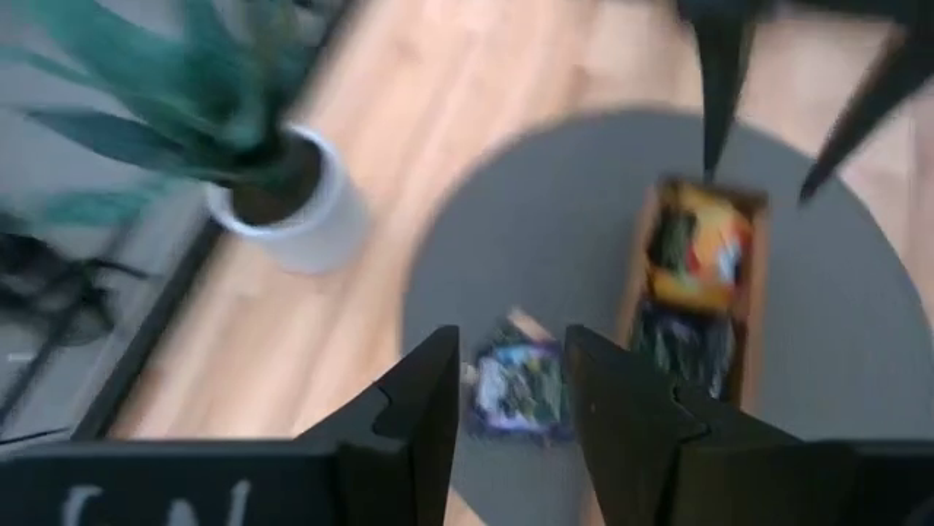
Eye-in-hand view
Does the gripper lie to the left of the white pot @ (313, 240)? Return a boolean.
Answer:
False
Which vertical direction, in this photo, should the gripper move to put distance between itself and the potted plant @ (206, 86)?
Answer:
down
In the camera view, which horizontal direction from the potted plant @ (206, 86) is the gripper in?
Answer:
right
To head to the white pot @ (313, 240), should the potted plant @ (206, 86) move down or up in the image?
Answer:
down
